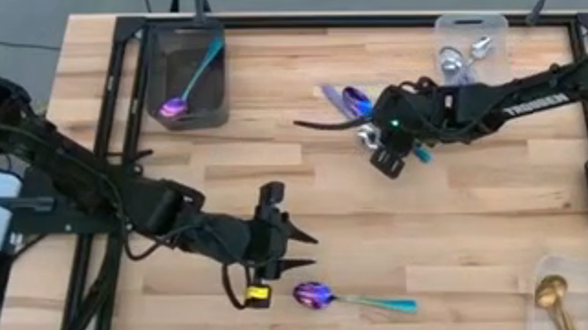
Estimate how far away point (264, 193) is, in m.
0.872
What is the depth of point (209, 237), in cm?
72.3
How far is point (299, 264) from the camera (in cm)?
86.9
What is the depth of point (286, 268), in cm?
85.1
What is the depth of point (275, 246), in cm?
78.2
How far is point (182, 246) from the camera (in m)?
0.793
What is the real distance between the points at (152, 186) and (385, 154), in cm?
37.7
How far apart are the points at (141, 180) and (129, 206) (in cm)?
3.6
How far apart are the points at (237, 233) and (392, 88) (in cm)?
31.5
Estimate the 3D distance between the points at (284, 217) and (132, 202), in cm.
21.9
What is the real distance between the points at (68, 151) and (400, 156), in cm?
50.6
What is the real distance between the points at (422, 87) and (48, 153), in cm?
58.1
